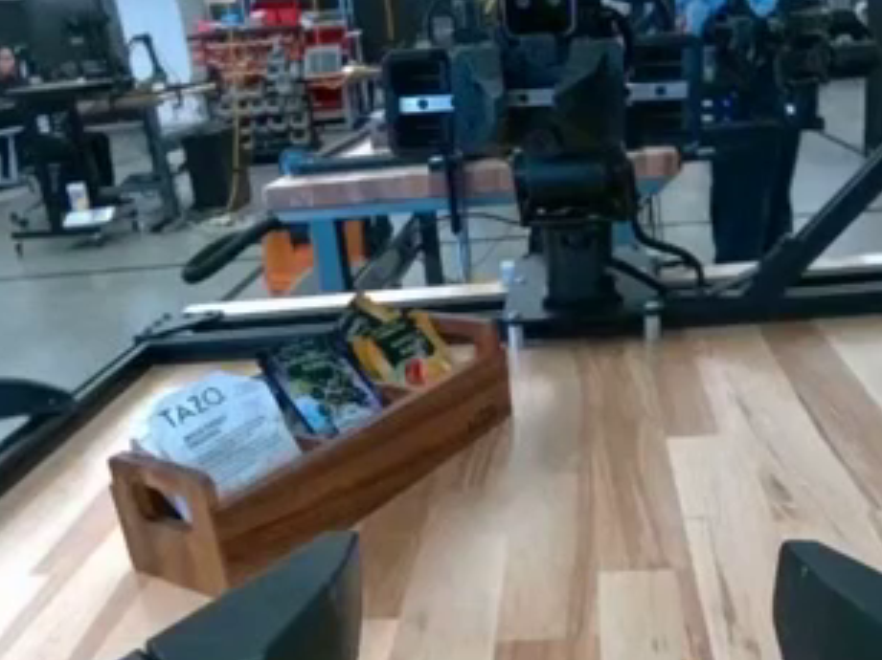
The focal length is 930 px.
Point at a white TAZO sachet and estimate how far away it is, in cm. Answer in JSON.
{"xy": [214, 429], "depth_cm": 45.6}
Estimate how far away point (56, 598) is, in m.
0.455
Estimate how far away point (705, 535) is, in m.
0.441
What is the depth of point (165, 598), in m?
0.444
